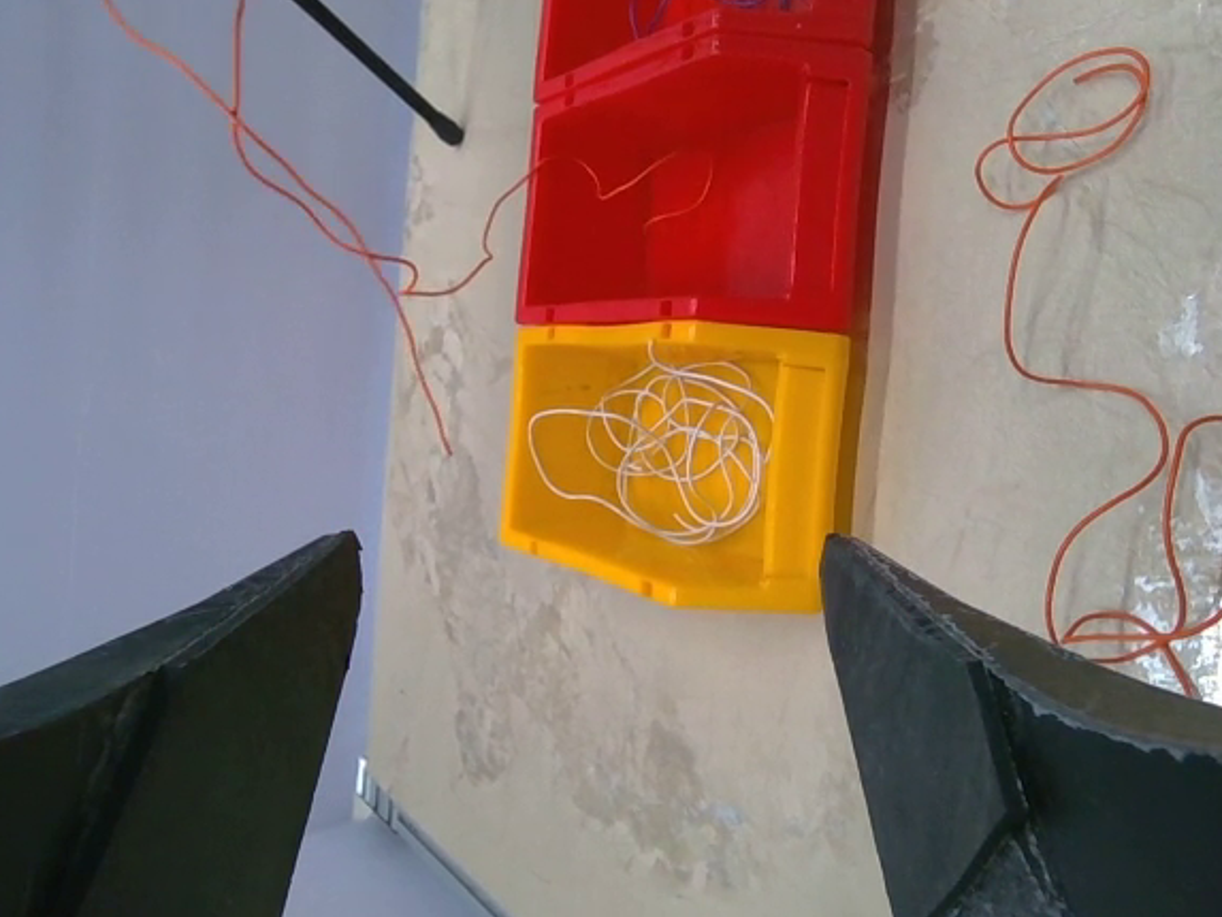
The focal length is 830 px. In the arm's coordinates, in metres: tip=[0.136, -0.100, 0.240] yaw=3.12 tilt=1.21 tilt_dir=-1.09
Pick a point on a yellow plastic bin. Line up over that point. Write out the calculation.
Yellow plastic bin: pixel (760, 568)
Where the gripper would land: (1120, 537)
Error right in the picture ~ -0.145 m
Error up in the picture ~ -0.015 m
Picture right, in the arm's axes = (cos(yaw), sin(yaw)) = (cos(3.12), sin(3.12)) = (-1.000, 0.022)
Picture up, in the arm's axes = (-sin(yaw), cos(yaw)) = (-0.022, -1.000)
Move = error right * picture right + error up * picture up = -0.145 * (-1.000, 0.022) + (-0.015) * (-0.022, -1.000) = (0.145, 0.012) m
Goal = tip + move = (0.136, -0.100) + (0.145, 0.012) = (0.281, -0.088) m
Length of the move = sqrt(0.145**2 + 0.012**2) = 0.145 m
Lined up before moving (within 0.02 m)? 0.145 >= 0.02, so no
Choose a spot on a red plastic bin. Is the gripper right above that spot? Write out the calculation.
Red plastic bin: pixel (756, 124)
Where the gripper would land: (1120, 537)
Error right in the picture ~ -0.153 m
Error up in the picture ~ 0.207 m
Picture right, in the arm's axes = (cos(yaw), sin(yaw)) = (cos(3.12), sin(3.12)) = (-1.000, 0.022)
Picture up, in the arm's axes = (-sin(yaw), cos(yaw)) = (-0.022, -1.000)
Move = error right * picture right + error up * picture up = -0.153 * (-1.000, 0.022) + 0.207 * (-0.022, -1.000) = (0.148, -0.210) m
Goal = tip + move = (0.136, -0.100) + (0.148, -0.210) = (0.284, -0.310) m
Length of the move = sqrt(0.148**2 + (-0.210)**2) = 0.257 m
Lined up (within 0.02 m)? 0.257 >= 0.02, so no
